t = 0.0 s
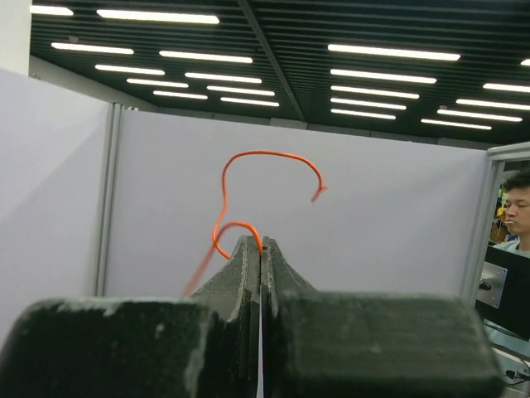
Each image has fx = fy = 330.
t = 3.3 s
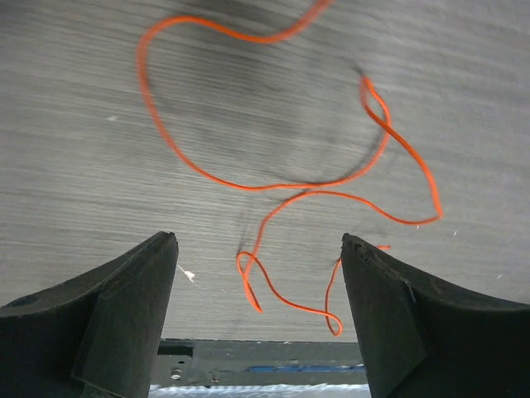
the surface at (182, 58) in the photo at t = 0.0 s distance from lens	3.32 metres.
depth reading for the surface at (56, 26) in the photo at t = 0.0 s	2.99 metres.
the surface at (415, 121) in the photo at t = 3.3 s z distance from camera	0.17 metres.
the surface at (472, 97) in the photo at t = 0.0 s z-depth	3.37 metres.
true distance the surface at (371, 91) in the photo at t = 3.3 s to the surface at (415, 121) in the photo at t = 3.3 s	0.03 metres.
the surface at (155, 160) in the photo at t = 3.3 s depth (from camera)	0.17 metres.
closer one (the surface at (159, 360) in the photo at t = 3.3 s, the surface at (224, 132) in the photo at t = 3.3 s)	The surface at (224, 132) in the photo at t = 3.3 s.
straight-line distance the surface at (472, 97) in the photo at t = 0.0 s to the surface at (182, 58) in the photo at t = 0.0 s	3.05 metres.
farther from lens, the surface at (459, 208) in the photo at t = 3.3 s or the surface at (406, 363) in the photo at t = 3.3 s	The surface at (459, 208) in the photo at t = 3.3 s.
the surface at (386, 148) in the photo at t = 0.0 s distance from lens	0.82 metres.
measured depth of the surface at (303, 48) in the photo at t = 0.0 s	2.93 metres.
